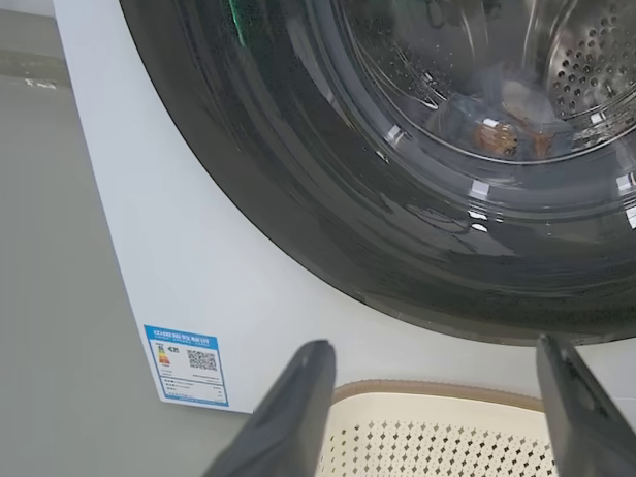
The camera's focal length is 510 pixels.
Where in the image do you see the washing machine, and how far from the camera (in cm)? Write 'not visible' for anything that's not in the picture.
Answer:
column 131, row 214, 43 centimeters
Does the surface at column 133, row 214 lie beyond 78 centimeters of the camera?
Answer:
No
